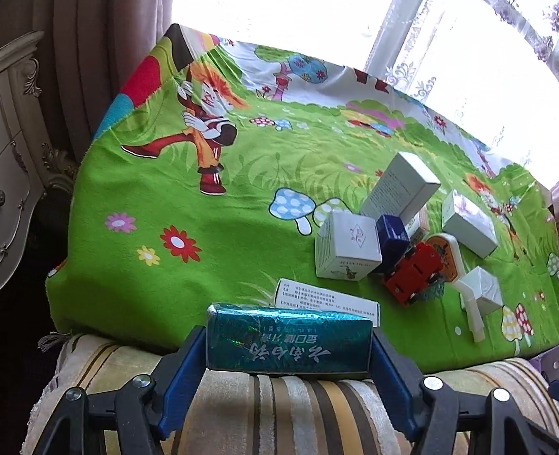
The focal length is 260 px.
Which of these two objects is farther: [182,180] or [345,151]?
[345,151]

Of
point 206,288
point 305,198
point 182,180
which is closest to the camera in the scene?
point 206,288

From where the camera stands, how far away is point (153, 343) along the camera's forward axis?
5.90 inches

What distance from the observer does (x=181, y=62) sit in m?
0.289

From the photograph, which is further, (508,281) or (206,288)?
(508,281)

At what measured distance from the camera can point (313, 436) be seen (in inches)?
3.85

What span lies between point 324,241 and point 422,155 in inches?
15.31

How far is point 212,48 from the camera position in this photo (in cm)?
38.2

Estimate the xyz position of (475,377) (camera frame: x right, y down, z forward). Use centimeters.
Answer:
(17.1, 12.3, 14.8)

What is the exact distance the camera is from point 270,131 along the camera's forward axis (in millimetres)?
354

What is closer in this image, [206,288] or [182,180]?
[206,288]

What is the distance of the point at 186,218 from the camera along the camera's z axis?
21.6cm

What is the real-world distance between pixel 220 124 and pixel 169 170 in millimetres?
142

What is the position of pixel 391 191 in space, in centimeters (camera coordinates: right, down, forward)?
(10.6, -3.6, 23.0)

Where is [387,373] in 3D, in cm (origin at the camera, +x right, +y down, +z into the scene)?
(3.9, 5.1, 7.6)

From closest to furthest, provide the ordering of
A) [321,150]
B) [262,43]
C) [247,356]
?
1. [247,356]
2. [321,150]
3. [262,43]

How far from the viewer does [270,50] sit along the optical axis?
51.0 centimetres

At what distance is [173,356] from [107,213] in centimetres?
13.9

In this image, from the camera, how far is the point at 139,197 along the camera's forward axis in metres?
0.189

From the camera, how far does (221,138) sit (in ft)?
1.052

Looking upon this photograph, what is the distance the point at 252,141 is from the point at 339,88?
0.346 meters

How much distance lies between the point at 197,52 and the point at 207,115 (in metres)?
0.122

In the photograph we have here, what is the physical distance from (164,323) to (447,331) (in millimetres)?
253
